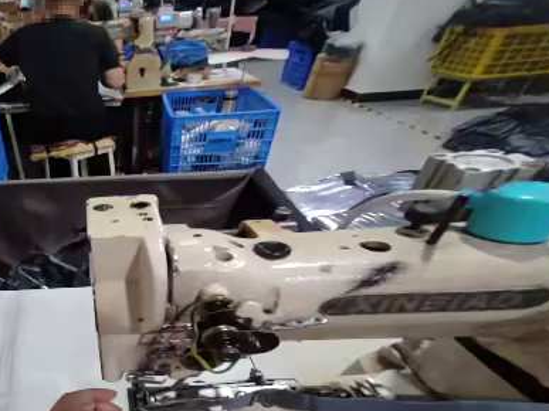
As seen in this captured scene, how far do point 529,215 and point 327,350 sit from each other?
0.48 meters

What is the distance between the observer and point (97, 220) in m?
0.24

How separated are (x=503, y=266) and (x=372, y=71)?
16.918 feet

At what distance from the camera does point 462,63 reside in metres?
5.00

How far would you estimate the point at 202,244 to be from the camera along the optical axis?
266 mm

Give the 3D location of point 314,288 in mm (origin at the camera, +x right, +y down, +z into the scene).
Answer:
(24, 61, 276)

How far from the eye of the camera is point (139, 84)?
245.1 cm

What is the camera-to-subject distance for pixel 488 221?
0.34 meters

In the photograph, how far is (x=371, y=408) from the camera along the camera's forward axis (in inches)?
14.51

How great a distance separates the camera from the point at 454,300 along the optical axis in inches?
12.10

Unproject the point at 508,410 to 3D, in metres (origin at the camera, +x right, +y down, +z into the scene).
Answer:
(0.166, 0.198, 0.377)

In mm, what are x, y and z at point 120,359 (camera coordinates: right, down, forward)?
(-95, 137, 284)

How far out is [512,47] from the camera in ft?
15.92

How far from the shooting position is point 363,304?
0.949 ft
